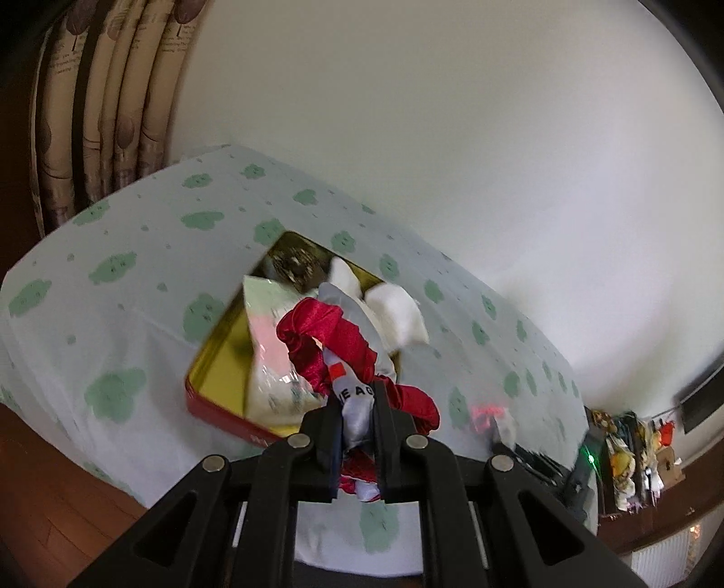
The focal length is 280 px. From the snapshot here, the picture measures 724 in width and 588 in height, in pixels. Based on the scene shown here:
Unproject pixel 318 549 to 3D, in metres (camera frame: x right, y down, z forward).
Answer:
(-0.033, 0.200, 0.169)

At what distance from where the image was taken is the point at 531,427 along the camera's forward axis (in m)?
0.416

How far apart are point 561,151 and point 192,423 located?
0.725m

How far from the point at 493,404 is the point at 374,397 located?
39.0 centimetres

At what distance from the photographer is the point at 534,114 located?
0.355m

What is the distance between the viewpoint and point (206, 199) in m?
0.369

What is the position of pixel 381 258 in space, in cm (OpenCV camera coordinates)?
(4.3, -9.6, 49.4)

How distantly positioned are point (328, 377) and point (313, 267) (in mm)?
193

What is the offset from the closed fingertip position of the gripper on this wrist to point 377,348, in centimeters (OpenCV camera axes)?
(1.0, -1.8, 0.2)

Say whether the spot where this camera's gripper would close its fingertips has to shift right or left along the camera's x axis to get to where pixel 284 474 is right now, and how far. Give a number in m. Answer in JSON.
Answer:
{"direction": "left", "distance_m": 0.018}

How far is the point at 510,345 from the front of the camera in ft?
1.816

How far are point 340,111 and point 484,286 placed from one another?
20.79 inches

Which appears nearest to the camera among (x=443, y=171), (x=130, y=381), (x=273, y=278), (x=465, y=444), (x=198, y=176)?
(x=130, y=381)

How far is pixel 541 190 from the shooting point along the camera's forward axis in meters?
0.455

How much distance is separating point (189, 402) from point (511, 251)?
66.7 cm

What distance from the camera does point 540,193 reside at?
461 millimetres

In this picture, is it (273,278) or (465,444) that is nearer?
(273,278)

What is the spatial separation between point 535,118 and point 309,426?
61.7 cm

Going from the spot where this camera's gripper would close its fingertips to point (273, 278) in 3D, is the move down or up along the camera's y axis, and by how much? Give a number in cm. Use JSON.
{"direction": "up", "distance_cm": 6.8}

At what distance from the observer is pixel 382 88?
40.8 centimetres

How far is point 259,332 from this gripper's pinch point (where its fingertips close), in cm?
13.1

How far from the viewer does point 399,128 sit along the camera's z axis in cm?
46.0

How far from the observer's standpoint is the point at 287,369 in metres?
0.230

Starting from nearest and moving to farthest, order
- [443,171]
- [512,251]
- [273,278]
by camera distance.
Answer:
[273,278], [443,171], [512,251]

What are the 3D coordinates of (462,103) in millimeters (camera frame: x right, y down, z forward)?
(201, -397, 391)

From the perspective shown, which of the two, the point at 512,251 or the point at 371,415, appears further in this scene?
the point at 512,251

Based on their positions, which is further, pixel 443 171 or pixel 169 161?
pixel 169 161
